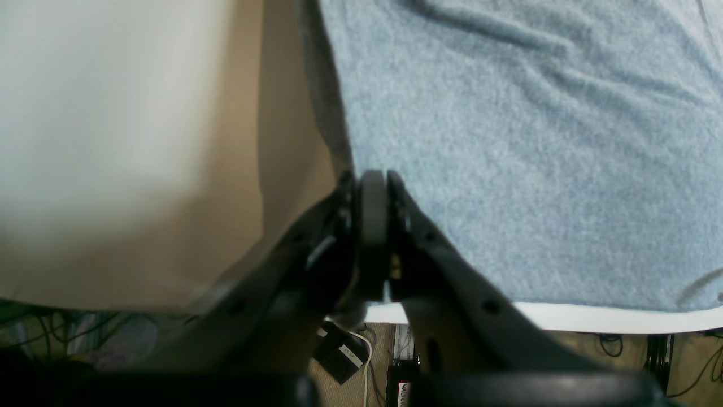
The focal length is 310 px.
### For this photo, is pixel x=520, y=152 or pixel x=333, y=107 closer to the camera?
Pixel x=333, y=107.

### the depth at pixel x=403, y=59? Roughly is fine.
Around 17 cm.

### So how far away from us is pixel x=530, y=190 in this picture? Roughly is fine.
Around 19 cm.

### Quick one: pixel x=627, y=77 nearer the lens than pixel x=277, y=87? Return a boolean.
False

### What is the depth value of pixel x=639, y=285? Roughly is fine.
Around 21 cm.

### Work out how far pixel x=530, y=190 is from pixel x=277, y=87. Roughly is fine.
Around 16 cm.

